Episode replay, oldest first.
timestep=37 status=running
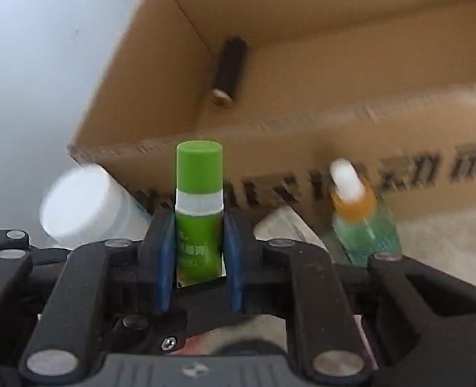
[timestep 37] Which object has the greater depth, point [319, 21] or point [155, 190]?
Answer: point [319, 21]
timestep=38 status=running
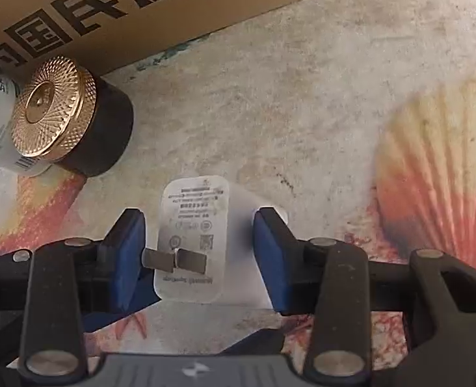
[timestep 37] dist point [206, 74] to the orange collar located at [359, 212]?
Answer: 10.7in
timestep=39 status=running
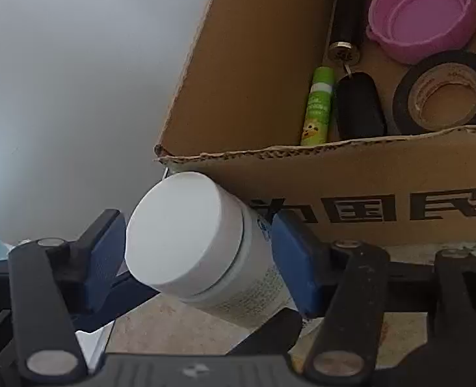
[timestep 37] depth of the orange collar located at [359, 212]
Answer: 9.2in
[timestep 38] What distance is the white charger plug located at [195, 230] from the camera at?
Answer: 5.7in
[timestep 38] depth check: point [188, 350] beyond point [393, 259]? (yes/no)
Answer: yes
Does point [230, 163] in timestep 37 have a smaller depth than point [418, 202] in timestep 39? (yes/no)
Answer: no
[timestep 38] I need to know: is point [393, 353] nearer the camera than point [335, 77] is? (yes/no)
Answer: yes
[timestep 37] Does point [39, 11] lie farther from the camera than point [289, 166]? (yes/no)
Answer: yes
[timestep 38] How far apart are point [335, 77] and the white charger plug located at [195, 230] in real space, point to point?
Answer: 4.0in
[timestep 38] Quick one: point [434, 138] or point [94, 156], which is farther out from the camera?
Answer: point [94, 156]
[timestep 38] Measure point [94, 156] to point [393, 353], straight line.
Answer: 6.9in
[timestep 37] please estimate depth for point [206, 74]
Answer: 18.0in
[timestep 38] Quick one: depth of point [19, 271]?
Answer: 3.6in
